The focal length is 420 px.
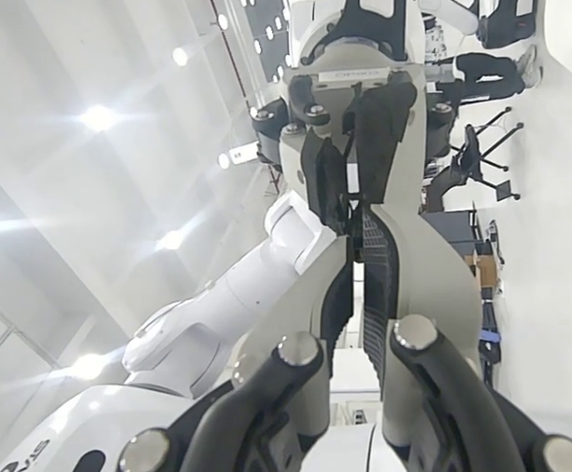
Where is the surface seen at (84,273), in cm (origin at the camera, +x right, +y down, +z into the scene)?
(-200.5, 38.0, 468.9)

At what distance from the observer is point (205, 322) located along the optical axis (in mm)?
616

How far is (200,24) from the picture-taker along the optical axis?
20.335 ft

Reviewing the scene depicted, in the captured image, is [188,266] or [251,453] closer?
[251,453]

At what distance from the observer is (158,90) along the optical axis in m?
5.52

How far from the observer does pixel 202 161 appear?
6.16m

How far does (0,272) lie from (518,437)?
15.991 ft

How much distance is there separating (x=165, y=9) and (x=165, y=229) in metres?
2.81

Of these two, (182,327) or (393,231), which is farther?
(182,327)

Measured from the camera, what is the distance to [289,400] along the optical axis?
8.2 cm

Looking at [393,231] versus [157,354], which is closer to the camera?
[393,231]

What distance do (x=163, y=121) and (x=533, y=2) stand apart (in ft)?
14.57

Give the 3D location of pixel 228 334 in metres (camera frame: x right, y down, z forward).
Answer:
(-0.075, 0.141, 0.617)

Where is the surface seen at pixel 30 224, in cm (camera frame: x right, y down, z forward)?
(-228.5, -10.7, 428.8)

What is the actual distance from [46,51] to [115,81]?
2.421ft

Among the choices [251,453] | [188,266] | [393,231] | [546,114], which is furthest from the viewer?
[188,266]

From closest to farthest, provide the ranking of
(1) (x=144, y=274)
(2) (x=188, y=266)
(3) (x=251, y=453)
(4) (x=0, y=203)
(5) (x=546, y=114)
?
(3) (x=251, y=453) < (5) (x=546, y=114) < (4) (x=0, y=203) < (1) (x=144, y=274) < (2) (x=188, y=266)

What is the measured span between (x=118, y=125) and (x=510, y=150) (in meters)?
4.16

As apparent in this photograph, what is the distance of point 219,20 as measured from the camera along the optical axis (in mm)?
6506

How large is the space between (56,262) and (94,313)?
74.2 cm

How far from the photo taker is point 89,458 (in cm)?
43.4

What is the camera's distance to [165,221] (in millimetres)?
5594

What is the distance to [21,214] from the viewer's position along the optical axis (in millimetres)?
4224
